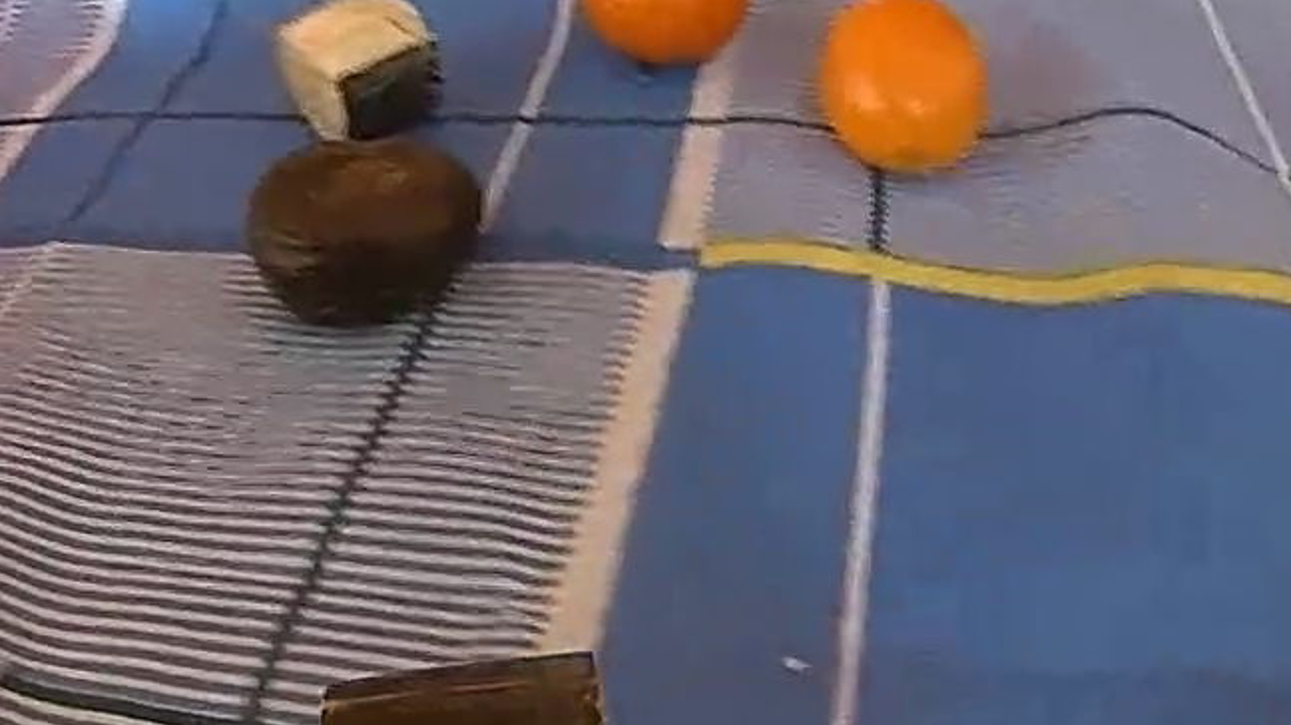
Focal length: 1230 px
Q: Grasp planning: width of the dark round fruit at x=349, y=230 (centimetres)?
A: 4.2 cm
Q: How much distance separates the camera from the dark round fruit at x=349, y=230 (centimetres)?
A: 21.2 cm
